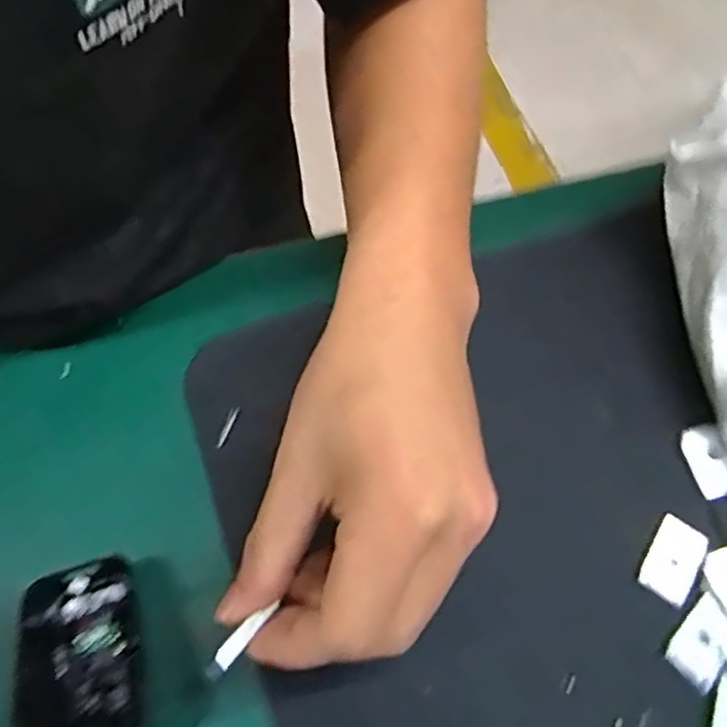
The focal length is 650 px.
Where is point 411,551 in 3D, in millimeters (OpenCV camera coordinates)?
(13, 52, 180)

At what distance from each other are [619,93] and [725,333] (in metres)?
1.603

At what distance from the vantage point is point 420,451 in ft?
0.619

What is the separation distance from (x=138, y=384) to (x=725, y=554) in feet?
0.889

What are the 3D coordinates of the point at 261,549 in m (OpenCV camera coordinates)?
(-0.033, 0.061, 0.212)

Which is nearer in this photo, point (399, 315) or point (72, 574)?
point (399, 315)

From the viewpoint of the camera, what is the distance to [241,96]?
1.009 ft

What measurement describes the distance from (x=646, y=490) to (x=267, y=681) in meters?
0.180

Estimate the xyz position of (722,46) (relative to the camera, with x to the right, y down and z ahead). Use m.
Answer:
(0.857, -0.757, 1.555)

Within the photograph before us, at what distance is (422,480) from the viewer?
184mm

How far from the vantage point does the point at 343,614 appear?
0.182m

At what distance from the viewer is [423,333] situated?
219 mm

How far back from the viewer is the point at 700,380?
0.994 feet

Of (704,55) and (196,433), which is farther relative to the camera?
(704,55)

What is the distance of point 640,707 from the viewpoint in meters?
0.249

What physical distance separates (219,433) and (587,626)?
0.177 m

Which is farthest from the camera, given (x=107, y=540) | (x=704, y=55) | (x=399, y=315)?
(x=704, y=55)

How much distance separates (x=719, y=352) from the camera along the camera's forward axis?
286mm

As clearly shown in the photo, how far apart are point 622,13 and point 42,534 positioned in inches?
72.95

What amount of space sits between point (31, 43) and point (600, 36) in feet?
5.929

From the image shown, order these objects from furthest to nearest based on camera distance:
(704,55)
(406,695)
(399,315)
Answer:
(704,55) → (406,695) → (399,315)

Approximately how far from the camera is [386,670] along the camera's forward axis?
0.254m

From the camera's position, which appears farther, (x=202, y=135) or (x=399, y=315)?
(x=202, y=135)
